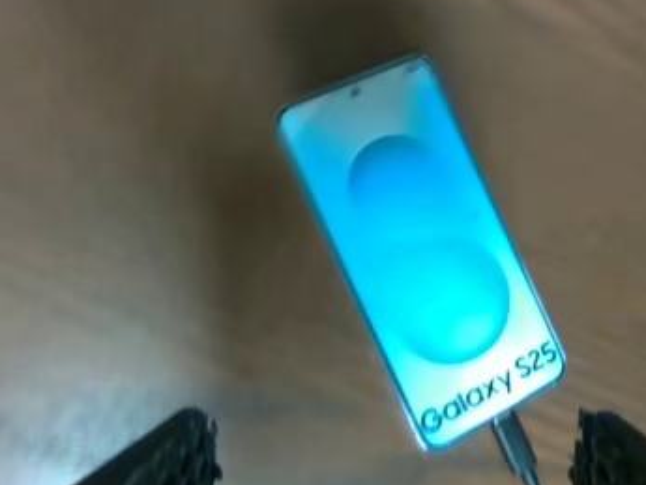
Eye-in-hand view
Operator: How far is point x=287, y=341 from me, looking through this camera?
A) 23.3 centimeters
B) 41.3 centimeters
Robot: A
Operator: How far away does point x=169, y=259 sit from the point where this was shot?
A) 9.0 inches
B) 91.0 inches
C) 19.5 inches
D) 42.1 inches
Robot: A
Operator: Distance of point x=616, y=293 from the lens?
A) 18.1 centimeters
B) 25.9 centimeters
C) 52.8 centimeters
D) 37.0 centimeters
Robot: B
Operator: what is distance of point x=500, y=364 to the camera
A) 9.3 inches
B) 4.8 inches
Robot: A
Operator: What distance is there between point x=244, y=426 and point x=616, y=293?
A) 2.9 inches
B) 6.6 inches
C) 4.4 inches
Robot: B
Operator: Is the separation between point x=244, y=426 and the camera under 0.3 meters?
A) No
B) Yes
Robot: B
